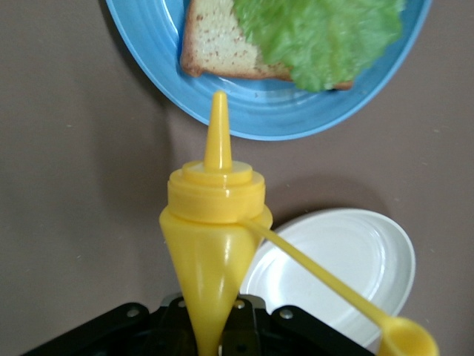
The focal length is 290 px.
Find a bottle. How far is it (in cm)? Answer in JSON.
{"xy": [215, 222], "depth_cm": 10.3}
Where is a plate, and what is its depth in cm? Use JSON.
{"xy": [259, 118], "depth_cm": 20.0}
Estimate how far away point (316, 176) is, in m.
0.248
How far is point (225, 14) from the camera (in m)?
0.165
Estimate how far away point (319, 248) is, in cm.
27.1
